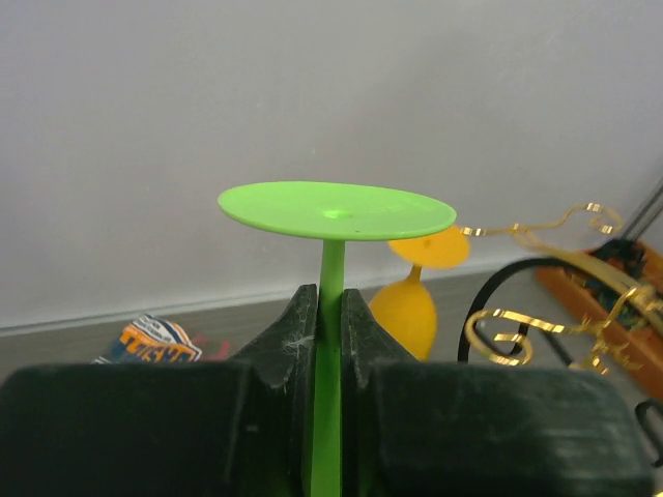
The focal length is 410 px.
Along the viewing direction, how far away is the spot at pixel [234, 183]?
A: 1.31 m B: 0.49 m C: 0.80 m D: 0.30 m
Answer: B
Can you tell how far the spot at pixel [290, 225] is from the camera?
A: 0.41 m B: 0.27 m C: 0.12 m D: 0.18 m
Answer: C
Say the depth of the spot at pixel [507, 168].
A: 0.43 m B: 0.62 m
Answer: B
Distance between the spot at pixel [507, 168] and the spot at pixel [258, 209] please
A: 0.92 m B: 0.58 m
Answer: B
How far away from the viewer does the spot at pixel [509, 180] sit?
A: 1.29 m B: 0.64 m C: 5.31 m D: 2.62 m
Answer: B
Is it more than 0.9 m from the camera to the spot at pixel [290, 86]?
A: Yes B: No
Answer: B
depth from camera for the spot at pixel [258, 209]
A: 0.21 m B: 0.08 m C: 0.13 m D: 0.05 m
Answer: C
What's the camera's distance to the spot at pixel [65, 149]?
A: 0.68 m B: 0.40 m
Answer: B
